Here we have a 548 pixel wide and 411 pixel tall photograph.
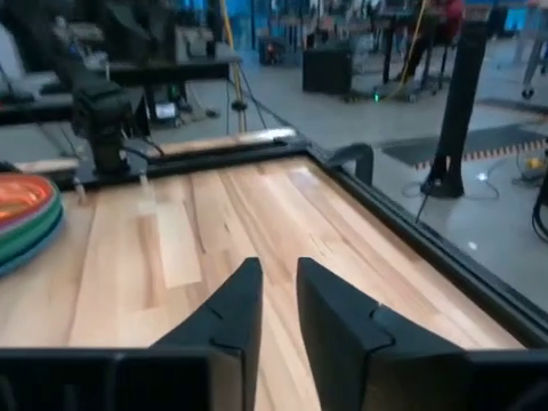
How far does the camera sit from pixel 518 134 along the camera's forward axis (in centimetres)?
335.6

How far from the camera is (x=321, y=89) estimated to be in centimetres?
442.3

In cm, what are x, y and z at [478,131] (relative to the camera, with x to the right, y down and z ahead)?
(183.6, -66.2, 343.8)

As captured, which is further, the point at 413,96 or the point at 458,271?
the point at 413,96

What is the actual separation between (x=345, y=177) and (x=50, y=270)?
17.60 inches

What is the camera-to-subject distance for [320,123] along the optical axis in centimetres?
364.6

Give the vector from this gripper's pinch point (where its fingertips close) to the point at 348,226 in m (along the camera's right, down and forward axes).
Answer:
(0.097, 0.010, 0.400)

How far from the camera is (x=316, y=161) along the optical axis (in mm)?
686

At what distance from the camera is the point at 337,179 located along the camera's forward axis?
623 millimetres

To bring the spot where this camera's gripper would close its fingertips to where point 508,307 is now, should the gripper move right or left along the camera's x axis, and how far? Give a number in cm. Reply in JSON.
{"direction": "right", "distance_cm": 21.7}

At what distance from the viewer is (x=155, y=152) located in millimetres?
707

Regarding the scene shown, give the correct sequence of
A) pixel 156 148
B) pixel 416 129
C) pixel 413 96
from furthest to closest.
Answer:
pixel 413 96
pixel 416 129
pixel 156 148

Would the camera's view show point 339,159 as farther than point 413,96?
No

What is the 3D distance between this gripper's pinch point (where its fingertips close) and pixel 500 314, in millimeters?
337

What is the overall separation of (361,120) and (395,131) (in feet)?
1.34

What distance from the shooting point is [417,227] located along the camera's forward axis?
1.553ft

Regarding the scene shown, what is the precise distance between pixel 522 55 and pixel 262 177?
5933mm

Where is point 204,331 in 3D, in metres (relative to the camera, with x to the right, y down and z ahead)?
(-0.012, 0.021, 0.062)

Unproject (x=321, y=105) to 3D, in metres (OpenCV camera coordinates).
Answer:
(0.521, -1.115, 4.176)

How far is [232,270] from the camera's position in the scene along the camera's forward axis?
429 mm

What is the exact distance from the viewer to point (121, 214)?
1.789 feet

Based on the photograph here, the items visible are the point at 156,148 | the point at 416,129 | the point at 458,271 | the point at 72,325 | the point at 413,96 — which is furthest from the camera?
the point at 413,96

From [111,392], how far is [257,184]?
0.59 m

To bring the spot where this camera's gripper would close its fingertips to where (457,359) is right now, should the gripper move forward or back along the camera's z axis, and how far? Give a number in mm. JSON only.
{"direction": "back", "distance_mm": 69}

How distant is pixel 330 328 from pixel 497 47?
6627 millimetres

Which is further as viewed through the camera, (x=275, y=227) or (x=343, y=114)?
(x=343, y=114)

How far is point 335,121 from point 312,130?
35.8 cm
